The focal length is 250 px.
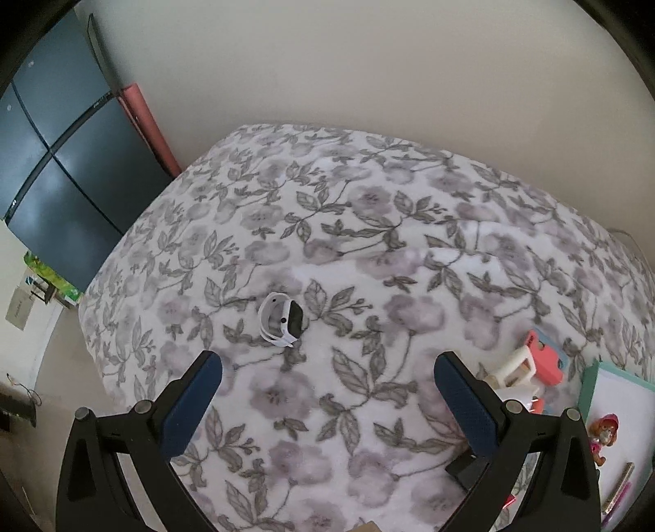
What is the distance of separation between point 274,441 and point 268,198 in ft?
1.17

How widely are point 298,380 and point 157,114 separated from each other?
1424mm

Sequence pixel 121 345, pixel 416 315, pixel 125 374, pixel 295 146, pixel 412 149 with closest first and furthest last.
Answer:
pixel 416 315, pixel 125 374, pixel 121 345, pixel 412 149, pixel 295 146

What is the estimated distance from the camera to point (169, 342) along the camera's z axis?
29.6 cm

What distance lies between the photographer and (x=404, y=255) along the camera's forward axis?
0.28m

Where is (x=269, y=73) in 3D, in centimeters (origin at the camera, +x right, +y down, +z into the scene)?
(-13.9, -51.0, 44.9)

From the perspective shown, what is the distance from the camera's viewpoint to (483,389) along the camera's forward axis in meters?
0.07

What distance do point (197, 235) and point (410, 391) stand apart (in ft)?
1.30

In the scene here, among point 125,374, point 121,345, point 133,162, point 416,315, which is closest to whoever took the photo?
point 416,315

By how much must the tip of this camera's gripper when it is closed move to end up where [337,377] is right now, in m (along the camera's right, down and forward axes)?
(0.011, 0.061, 0.108)

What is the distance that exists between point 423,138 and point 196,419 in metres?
0.53

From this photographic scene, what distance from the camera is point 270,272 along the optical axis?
30.6cm

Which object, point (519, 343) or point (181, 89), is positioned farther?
point (181, 89)

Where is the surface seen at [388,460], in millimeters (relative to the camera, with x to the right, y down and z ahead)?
(58, 169, 187)

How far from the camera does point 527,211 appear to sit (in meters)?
0.29

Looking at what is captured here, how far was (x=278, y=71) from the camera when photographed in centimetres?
43.3

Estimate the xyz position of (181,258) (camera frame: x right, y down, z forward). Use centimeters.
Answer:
(-24.3, -3.9, 37.2)

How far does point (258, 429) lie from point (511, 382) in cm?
25.6

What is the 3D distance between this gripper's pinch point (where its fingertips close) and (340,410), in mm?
129

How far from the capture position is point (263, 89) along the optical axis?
1.645ft

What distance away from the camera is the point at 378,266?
0.28 meters

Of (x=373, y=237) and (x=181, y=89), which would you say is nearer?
(x=373, y=237)

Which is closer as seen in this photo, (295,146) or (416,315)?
(416,315)

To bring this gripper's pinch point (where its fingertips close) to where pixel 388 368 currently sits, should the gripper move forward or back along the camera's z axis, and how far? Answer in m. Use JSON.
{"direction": "forward", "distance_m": 0.103}

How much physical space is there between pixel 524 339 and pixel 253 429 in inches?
12.21

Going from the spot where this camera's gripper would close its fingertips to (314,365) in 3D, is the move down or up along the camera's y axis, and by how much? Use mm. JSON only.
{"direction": "down", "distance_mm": 52}

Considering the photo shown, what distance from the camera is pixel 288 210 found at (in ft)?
1.22
